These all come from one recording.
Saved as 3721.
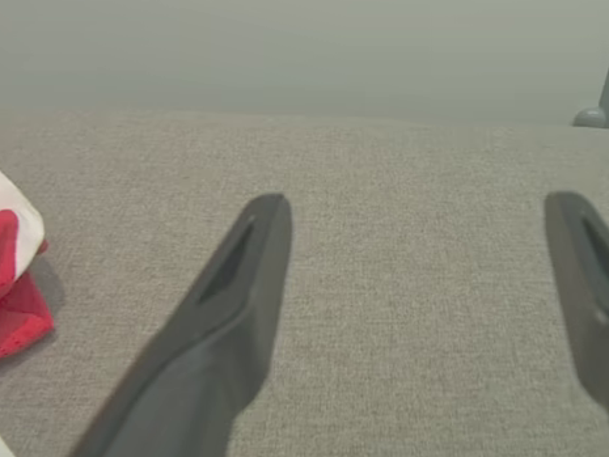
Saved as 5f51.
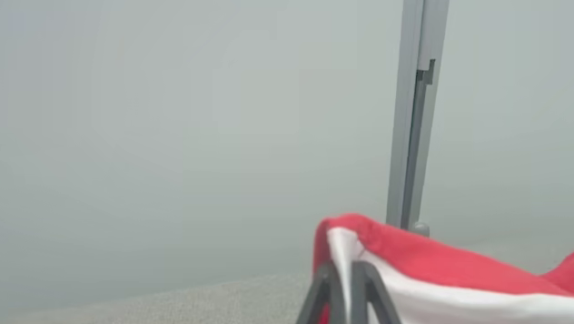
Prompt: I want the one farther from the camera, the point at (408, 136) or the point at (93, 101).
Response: The point at (408, 136) sits farther back.

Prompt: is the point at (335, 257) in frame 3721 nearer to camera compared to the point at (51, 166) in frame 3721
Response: yep

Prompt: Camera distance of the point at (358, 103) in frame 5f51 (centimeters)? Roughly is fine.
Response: Roughly 65 cm from the viewpoint.

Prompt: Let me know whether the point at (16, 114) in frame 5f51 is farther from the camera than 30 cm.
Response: yep

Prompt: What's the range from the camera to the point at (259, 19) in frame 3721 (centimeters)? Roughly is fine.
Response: The camera is 70 cm from the point at (259, 19) in frame 3721.

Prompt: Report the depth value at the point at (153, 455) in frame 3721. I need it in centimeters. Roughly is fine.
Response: I'd estimate 7 cm.

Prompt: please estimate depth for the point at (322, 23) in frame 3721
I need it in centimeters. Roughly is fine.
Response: 70 cm, roughly.

